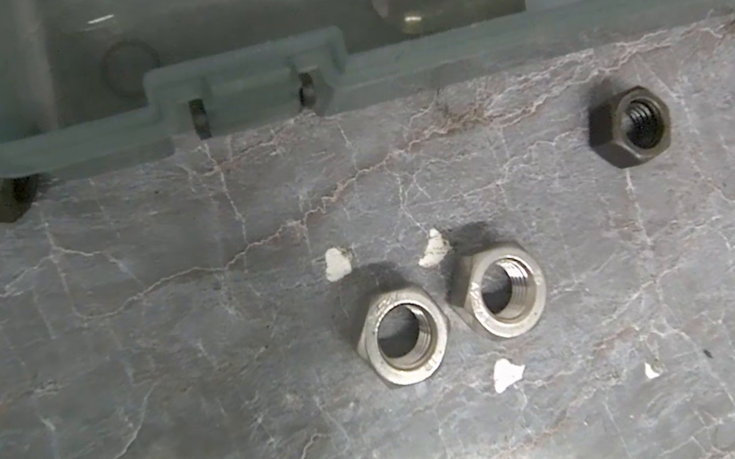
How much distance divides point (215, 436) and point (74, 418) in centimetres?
3.6

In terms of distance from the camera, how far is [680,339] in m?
0.180

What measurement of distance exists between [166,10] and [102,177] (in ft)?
0.152

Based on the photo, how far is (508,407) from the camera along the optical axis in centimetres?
16.4

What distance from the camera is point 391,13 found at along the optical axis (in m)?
0.158

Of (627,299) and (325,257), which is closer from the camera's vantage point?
(325,257)

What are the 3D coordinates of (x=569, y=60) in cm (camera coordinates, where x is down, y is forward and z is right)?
(-5.2, 17.5, 6.5)

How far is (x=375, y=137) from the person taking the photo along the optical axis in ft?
0.518

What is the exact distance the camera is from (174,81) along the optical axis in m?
0.096

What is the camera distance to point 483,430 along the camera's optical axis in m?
0.162

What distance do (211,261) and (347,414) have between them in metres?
0.055

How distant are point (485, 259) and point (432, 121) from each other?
4.2 cm

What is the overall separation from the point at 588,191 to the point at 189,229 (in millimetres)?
123

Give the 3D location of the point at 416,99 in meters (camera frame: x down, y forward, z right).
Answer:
(-0.037, 0.161, 0.015)

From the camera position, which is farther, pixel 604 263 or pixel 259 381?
pixel 604 263

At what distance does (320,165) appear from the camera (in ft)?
0.502

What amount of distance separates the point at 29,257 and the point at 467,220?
12.1 cm

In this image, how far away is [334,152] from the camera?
15.4cm

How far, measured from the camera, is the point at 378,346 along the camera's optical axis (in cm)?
14.4

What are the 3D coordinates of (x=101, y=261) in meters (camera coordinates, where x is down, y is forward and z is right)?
(0.008, 0.138, -0.070)

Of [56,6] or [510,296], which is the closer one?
[56,6]
